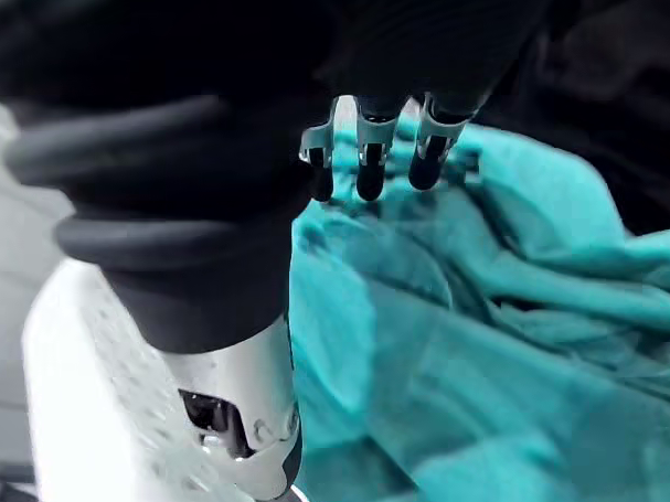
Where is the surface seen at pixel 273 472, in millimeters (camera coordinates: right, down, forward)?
(-15, 54, 79)

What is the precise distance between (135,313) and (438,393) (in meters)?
0.113

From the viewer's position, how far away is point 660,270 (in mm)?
114

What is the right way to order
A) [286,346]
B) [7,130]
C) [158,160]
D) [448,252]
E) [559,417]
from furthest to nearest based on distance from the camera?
1. [7,130]
2. [448,252]
3. [559,417]
4. [286,346]
5. [158,160]

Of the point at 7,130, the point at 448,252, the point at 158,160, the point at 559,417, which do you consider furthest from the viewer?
the point at 7,130

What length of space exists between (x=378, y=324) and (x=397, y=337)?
1.0cm

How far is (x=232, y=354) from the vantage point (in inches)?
2.50

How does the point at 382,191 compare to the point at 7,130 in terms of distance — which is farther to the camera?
the point at 7,130

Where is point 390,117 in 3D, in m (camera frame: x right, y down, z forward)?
(0.020, -0.049, 0.125)

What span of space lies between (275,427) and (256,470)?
1.3cm

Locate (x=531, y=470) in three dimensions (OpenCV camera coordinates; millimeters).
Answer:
(69, 77, 113)

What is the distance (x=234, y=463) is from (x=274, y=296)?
4.2 centimetres

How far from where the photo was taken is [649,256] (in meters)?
0.115

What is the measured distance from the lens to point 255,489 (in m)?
0.080

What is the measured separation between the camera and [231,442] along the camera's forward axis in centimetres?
7.1

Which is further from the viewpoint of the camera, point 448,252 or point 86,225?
point 448,252

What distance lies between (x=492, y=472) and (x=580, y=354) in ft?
0.174

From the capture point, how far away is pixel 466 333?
0.436ft

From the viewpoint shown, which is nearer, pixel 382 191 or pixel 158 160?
pixel 158 160

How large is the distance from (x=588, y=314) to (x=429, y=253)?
0.063 meters

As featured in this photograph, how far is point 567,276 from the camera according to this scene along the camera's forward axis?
0.127 meters

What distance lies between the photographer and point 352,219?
0.557 ft

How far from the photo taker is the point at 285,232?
0.199ft
